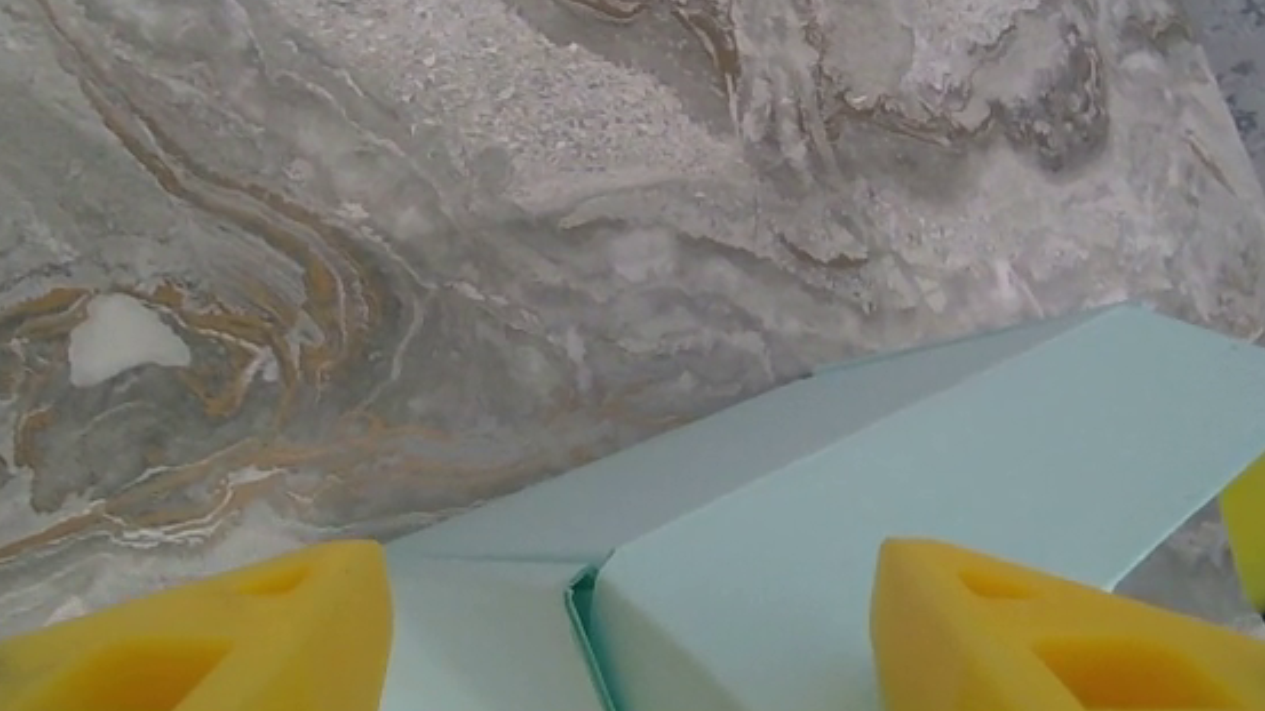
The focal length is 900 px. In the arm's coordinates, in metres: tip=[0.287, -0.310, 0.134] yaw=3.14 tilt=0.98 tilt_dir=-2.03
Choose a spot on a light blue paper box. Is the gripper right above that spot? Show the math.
Light blue paper box: at (639, 627)
Where the gripper would land: (511, 596)
Gap right in the picture ≈ 0.009 m
Gap up in the picture ≈ -0.004 m
Picture right, in the arm's axes = (cos(yaw), sin(yaw)) = (cos(3.14), sin(3.14)) = (-1.000, 0.002)
Picture up, in the arm's axes = (-sin(yaw), cos(yaw)) = (-0.002, -1.000)
Move = gap right * picture right + gap up * picture up = 0.009 * (-1.000, 0.002) + (-0.004) * (-0.002, -1.000) = (-0.009, 0.004) m
Target = tip + move = (0.287, -0.310) + (-0.009, 0.004) = (0.278, -0.306) m
Distance to move = sqrt((-0.009)^2 + 0.004^2) = 0.010 m
Lined up (within 0.02 m)? 0.010 < 0.02, so yes
